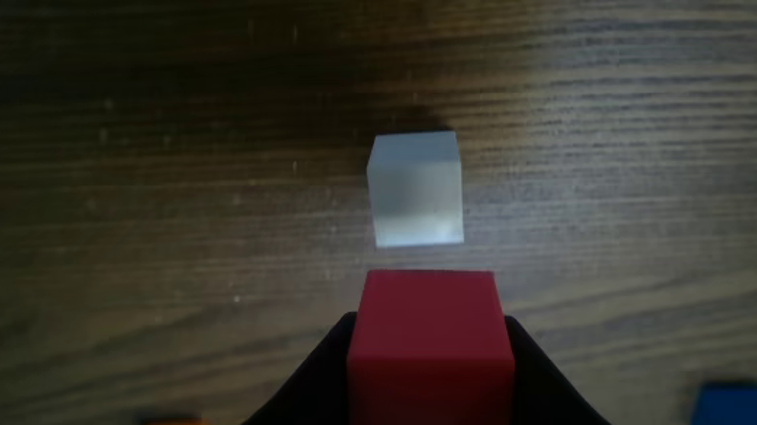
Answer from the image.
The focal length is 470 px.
What depth does the camera see the red cube seen at column 432, row 337 at? Measure in centimeters.
Answer: The depth is 7.7 cm.
Tell me the width of the white cube seen at column 415, row 190 in the real world. Measure in centimeters.
Answer: Probably around 2.6 cm.
